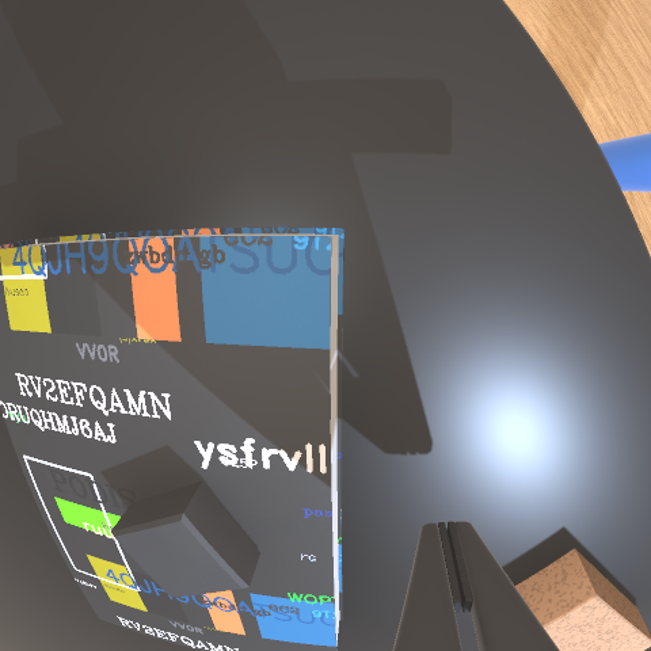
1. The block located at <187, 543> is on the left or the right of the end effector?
Left.
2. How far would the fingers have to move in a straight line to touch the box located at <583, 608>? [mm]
86 millimetres.
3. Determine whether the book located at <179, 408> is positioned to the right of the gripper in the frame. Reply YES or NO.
NO.
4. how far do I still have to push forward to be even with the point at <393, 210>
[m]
0.019 metres.
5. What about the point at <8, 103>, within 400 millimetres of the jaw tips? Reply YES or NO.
YES.
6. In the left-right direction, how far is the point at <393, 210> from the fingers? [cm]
Left: 1.8 centimetres.
